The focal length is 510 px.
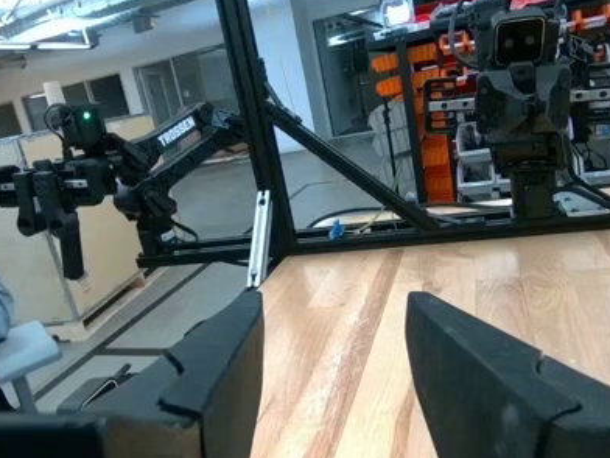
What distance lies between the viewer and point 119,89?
468.1cm

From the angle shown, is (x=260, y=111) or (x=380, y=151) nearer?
(x=260, y=111)

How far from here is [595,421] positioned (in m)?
0.056

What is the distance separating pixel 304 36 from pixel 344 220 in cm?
423.5

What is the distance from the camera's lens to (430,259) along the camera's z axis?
650mm

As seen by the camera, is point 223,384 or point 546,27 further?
point 546,27

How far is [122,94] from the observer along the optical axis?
4712mm

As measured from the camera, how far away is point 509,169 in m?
0.663

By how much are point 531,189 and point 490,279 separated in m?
0.166

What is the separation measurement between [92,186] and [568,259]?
25.12 inches

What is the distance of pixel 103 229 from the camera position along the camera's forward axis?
2.992 m

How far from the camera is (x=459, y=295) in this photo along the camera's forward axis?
0.543 m

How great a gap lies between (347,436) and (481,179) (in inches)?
84.94

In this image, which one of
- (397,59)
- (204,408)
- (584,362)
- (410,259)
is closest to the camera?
(204,408)

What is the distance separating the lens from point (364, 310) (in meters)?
0.549

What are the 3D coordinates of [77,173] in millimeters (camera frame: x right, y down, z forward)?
(-338, -82, 723)

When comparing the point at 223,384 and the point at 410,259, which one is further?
the point at 410,259

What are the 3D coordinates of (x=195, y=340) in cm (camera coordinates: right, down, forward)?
(-1.8, 1.8, 7.9)

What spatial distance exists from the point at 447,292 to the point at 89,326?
2.780 metres

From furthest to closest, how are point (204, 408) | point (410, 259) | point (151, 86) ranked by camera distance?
1. point (151, 86)
2. point (410, 259)
3. point (204, 408)

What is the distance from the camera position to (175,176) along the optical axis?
83.4 cm

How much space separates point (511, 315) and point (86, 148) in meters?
0.634

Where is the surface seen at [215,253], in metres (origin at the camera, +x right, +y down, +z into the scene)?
(-0.151, 0.040, 0.836)
